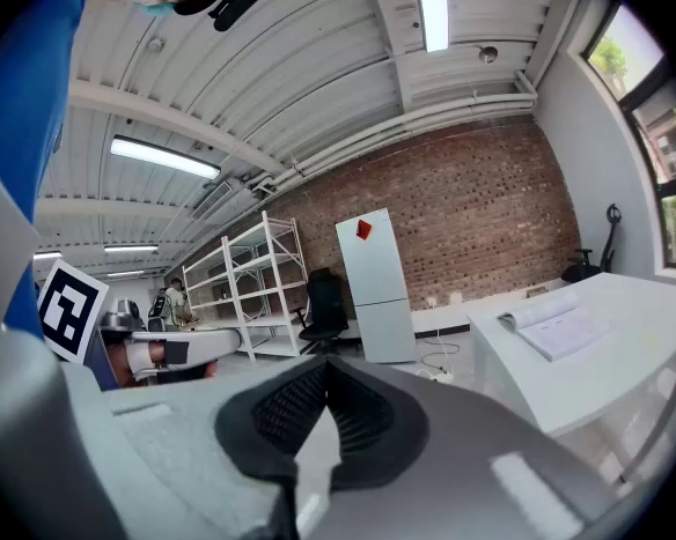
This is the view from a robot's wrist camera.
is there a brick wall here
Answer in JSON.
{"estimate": true}
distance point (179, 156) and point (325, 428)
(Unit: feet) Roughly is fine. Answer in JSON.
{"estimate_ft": 9}
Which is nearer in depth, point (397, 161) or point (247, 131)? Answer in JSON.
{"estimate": "point (247, 131)"}
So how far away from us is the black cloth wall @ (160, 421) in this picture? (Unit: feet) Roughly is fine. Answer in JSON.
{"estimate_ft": null}
